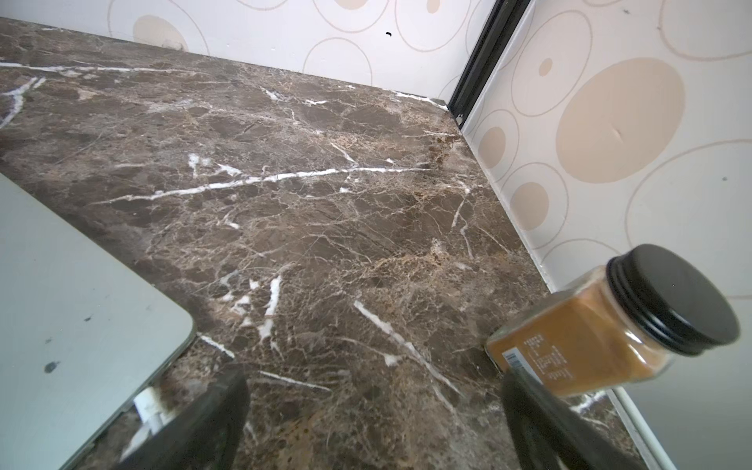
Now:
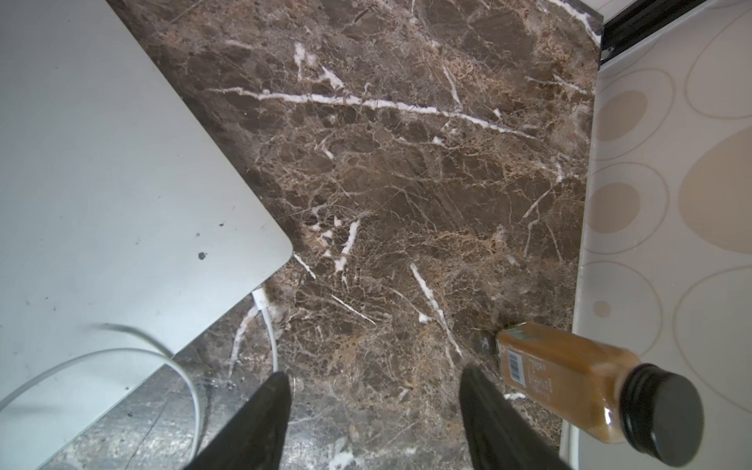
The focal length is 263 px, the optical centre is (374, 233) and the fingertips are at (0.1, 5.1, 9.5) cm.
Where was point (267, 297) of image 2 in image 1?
[164, 406]
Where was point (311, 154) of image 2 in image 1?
[214, 230]
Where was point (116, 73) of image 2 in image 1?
out of view
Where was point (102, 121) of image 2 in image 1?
out of view
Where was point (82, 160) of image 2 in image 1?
out of view
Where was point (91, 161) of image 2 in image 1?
out of view
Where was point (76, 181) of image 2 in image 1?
out of view
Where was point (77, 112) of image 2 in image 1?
out of view
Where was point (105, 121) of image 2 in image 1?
out of view
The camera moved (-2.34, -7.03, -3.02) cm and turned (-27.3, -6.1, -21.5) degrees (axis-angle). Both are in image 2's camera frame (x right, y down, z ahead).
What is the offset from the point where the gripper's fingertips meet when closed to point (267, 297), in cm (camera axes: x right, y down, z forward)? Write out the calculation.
Match in image 1: (164, 406)
Lens distortion: small
Without the rotation = (164, 406) rotated by (27.3, 6.1, 21.5) degrees = (206, 192)
Parallax in y = 192 − 297 = -105 px
Pixels from centre = 192 − 233 = -41 px
Depth = (focal length × move down − pixels from centre × move ahead) / parallax = (263 × (-7.03) − (-41) × (-3.02)) / (-105) = (-1848.89 − 123.82) / (-105) = -1972.71 / (-105) = 18.8 cm
Right of the camera ≈ -7.7 cm
Down from the camera ≈ 4.3 cm
From the fingertips = (right, down, depth) − fingertips = (-7.7, 4.3, 18.8) − (0.1, 5.1, 9.5) = (-7.8, -0.8, 9.3) cm
Between the fingers? no
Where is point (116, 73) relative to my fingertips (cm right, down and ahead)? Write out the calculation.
Match in image 1: out of view, so can't triangulate
Depth by eye ≈ 15.3 cm
Right of the camera ≈ -15.1 cm
Down from the camera ≈ -8.7 cm
From the fingertips = (right, down, depth) − fingertips = (-15.1, -8.7, 15.3) − (0.1, 5.1, 9.5) = (-15.2, -13.8, 5.8) cm
Between the fingers? no
